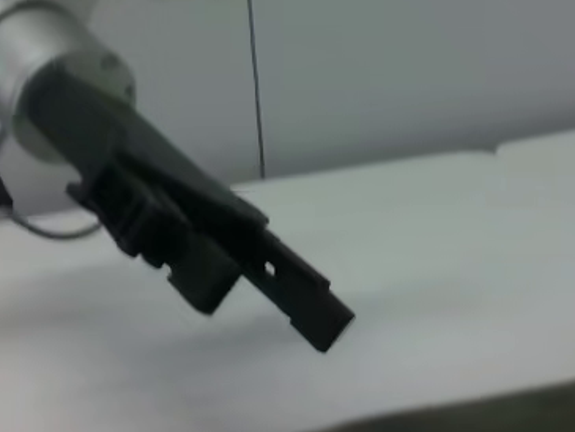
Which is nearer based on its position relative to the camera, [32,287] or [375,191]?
[32,287]

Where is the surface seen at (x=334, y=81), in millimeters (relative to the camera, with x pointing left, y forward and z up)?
(-45, 900, 128)

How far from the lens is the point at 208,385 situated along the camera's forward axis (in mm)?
509

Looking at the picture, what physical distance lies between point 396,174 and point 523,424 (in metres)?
0.44

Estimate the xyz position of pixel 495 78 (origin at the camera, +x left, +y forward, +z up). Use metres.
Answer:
(-0.206, 0.943, 0.137)

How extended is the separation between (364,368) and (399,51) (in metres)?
0.47

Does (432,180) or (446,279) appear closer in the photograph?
(446,279)

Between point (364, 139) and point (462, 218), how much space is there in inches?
8.76

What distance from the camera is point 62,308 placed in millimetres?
621

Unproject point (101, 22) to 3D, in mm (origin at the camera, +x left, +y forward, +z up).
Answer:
(163, 831, 169)

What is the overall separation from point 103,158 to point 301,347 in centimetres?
17.3

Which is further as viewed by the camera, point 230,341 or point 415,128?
point 415,128

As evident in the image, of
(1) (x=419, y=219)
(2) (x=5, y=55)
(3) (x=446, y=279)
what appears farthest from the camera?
(1) (x=419, y=219)

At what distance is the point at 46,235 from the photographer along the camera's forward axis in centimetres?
75.1

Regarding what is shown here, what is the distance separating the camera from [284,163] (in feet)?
2.99

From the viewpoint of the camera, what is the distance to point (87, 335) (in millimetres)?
579

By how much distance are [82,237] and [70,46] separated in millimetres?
282

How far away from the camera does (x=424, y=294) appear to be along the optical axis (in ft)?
1.95

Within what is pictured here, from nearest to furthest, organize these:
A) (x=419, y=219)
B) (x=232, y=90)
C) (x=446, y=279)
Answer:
1. (x=446, y=279)
2. (x=419, y=219)
3. (x=232, y=90)

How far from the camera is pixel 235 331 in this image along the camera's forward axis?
1.870 feet

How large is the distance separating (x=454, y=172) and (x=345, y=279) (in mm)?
253

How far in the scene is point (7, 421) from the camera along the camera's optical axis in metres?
0.49

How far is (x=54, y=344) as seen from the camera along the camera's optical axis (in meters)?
0.57
